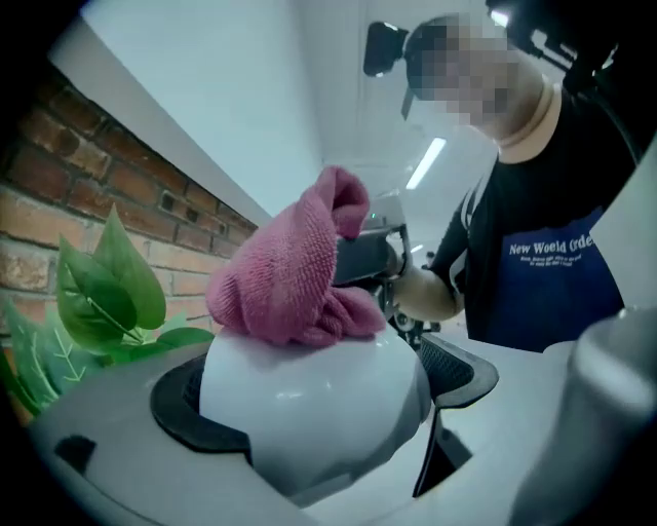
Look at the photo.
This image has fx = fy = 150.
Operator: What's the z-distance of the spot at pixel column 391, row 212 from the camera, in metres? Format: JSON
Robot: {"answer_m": 0.152}
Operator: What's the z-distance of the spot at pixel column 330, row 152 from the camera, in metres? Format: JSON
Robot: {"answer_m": 2.079}
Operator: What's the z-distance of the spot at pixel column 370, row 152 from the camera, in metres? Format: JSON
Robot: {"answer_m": 2.102}
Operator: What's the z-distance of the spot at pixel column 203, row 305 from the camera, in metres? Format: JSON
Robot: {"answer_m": 0.355}
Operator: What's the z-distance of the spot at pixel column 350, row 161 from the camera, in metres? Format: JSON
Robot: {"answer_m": 2.031}
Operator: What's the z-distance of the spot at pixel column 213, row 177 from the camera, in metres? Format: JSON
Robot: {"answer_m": 0.276}
